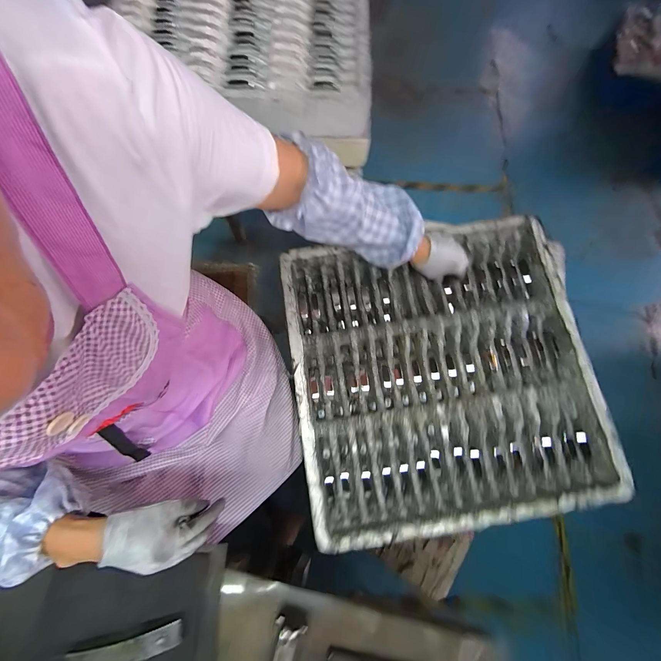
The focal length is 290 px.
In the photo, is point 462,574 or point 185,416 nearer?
point 185,416

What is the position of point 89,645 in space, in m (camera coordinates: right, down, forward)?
(-0.309, 0.404, 0.369)

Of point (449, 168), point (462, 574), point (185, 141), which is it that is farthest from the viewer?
point (449, 168)

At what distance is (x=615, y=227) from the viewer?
5.997 ft

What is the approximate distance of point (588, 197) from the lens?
1.759 metres

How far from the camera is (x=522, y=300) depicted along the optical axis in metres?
0.589

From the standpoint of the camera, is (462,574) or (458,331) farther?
(462,574)

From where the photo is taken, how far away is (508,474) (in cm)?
51.9

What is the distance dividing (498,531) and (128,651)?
1.320 meters

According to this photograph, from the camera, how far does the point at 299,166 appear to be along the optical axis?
0.351m

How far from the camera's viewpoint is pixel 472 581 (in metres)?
1.031

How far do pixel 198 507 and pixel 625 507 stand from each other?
1.506 meters

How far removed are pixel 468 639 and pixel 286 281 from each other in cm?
61.5

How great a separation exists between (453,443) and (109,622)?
23.25 inches

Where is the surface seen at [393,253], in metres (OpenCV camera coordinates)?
(0.111, -0.135, 0.503)

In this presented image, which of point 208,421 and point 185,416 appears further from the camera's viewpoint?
point 208,421

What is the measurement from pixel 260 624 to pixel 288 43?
107.2cm

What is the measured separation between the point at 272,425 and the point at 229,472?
0.104 m

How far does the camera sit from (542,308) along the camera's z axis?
1.875 feet

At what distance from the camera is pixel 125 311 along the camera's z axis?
0.231 metres

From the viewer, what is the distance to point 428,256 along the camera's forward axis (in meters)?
0.528

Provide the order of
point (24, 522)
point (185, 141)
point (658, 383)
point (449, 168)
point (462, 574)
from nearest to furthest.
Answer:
point (185, 141) < point (24, 522) < point (462, 574) < point (658, 383) < point (449, 168)

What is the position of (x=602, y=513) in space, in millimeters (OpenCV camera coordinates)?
(1039, 699, 1095)
